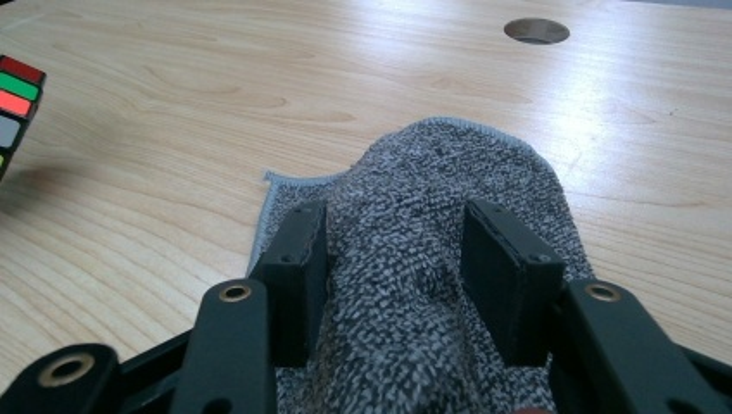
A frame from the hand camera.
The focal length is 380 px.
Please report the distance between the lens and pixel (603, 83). About 24.3 centimetres from the camera.
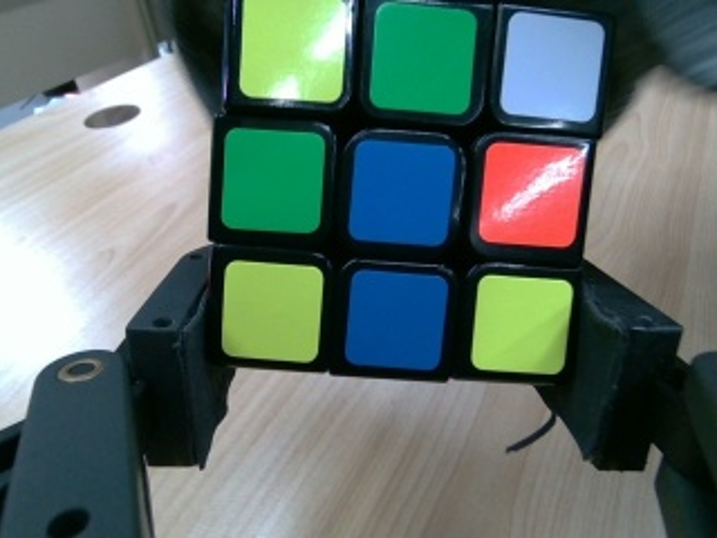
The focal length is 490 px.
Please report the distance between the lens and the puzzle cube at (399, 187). About 8.0 centimetres from the camera.
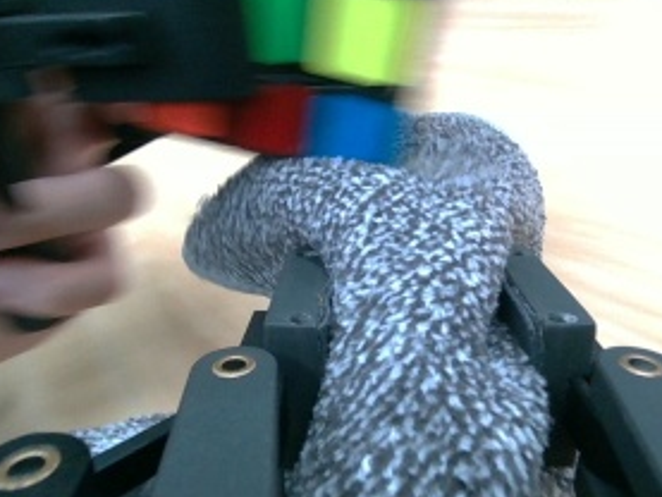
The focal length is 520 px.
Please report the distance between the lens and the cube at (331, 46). About 10.8 centimetres from the camera.
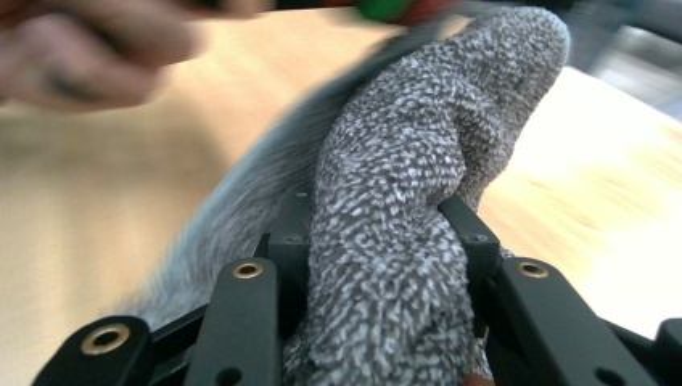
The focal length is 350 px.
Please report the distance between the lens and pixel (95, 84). About 14.0 centimetres from the camera.
